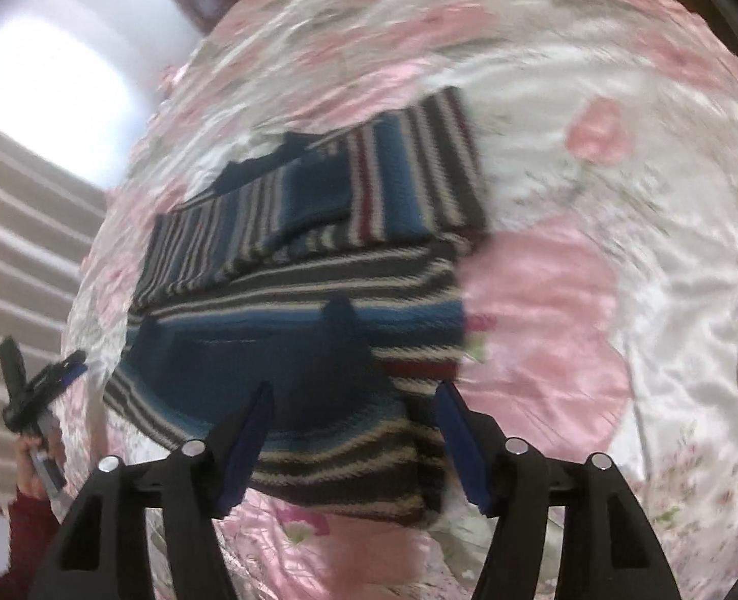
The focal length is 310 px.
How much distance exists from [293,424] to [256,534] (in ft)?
0.400

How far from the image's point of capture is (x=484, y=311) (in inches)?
7.68

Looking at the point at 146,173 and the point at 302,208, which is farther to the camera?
the point at 146,173

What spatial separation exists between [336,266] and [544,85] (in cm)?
28.3

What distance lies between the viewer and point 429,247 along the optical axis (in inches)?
8.86

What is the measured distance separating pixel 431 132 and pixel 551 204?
129mm

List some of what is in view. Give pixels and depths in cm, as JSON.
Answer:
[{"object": "bedspread", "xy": [583, 288], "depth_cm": 16.2}]

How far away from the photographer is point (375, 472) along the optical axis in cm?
16.7

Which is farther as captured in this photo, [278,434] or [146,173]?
[146,173]

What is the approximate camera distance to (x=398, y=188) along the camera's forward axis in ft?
0.854

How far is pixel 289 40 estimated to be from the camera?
56.8 cm

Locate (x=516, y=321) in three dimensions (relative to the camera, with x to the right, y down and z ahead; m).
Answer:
(0.093, 0.013, 0.181)

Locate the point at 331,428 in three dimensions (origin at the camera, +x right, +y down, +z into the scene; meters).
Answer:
(-0.025, 0.087, 0.198)

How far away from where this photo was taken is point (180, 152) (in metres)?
0.586

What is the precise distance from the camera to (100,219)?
101.1cm

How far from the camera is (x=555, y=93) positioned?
8.39 inches

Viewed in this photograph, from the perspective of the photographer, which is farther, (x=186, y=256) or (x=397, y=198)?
(x=186, y=256)
